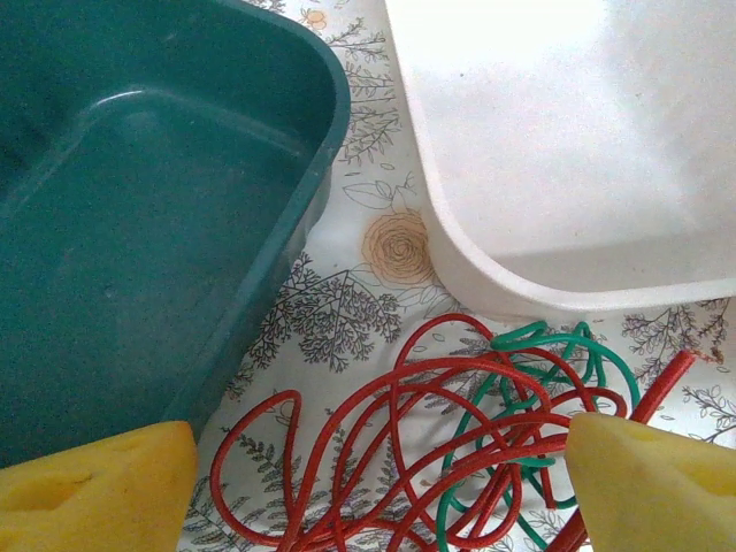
> tool tip to the teal bin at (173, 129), in tool frame
No need to be exact.
Approximately 106 millimetres left, 40 millimetres up and 173 millimetres forward.
> In which lateral direction, left or right, does the white tray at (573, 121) sit relative to the gripper?
I'm going with right.
> Tell me whether the hand should shift up or down, as the wrist camera sees it, to point at the white tray.
Nudge it up.
> How far forward, along the gripper's axis, is the white tray from the tips of the jaws? No need to be exact.
191 millimetres in the pointing direction.
